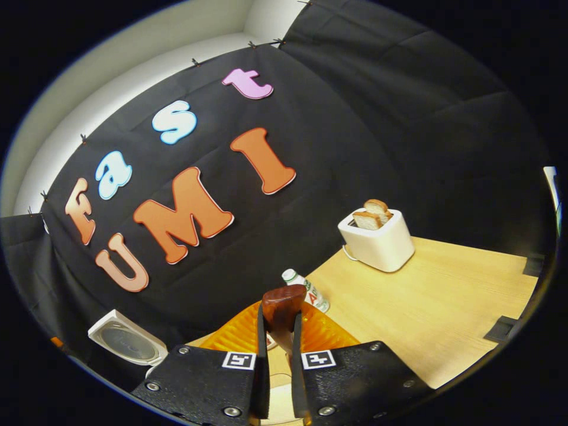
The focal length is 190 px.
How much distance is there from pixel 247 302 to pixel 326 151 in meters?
0.856

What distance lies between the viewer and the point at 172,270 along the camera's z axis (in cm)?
69.7

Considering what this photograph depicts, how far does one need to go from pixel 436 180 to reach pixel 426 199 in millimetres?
134

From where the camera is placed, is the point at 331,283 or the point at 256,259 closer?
the point at 331,283

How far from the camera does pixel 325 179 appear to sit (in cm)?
80.7

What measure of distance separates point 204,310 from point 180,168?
0.738 meters

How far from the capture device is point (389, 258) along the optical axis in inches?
17.10

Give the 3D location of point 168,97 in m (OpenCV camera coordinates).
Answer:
(-0.570, -0.666, 0.650)

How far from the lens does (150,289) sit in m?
0.674

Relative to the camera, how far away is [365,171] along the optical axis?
84.1 centimetres

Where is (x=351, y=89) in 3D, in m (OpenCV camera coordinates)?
(0.342, -0.700, 0.719)

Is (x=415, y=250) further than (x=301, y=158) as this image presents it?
No

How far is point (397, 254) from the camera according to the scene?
0.426m

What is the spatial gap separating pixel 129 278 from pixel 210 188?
0.665 meters

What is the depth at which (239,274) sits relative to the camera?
2.476 feet

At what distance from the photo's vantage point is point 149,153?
65.2 centimetres

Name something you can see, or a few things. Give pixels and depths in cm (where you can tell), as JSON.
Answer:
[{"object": "wooden spoon", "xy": [281, 307], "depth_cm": 10.7}, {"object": "wooden table", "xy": [428, 319]}, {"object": "toaster", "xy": [376, 239], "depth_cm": 42.6}, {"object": "bottle", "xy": [316, 298], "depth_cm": 47.1}]

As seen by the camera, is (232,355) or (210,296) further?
(210,296)
